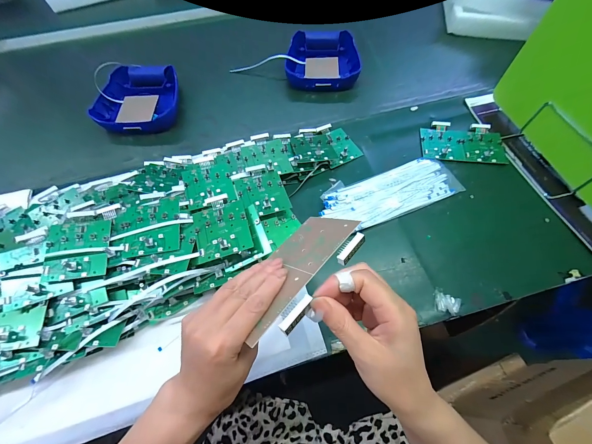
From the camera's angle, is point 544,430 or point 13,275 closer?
point 13,275

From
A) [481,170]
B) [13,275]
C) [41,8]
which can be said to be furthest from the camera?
[41,8]

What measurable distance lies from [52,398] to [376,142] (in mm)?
647

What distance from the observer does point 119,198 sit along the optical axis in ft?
1.516

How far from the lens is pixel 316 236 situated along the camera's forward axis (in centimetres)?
28.7

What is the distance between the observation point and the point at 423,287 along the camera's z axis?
1.328ft

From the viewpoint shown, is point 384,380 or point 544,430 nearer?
point 384,380

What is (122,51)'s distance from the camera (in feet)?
2.497

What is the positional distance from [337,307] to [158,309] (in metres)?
0.292

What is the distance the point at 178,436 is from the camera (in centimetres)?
21.8

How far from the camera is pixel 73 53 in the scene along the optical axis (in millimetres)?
746

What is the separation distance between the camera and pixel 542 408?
1.487 ft

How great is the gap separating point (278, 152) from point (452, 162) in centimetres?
33.0

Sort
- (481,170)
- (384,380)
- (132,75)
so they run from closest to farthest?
(384,380) < (481,170) < (132,75)

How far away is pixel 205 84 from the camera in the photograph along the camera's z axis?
64.7cm

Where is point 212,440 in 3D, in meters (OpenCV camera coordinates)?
(-0.120, 0.314, 0.393)

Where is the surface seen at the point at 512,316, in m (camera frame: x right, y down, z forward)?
(0.843, 0.369, 1.068)

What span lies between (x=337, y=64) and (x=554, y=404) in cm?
76.7

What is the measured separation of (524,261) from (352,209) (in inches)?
10.86

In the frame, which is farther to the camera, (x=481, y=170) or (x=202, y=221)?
(x=481, y=170)

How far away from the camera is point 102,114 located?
0.574 meters

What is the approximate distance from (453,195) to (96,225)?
1.860 ft

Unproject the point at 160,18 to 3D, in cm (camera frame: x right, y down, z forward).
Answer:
(-39.0, -58.7, 78.9)
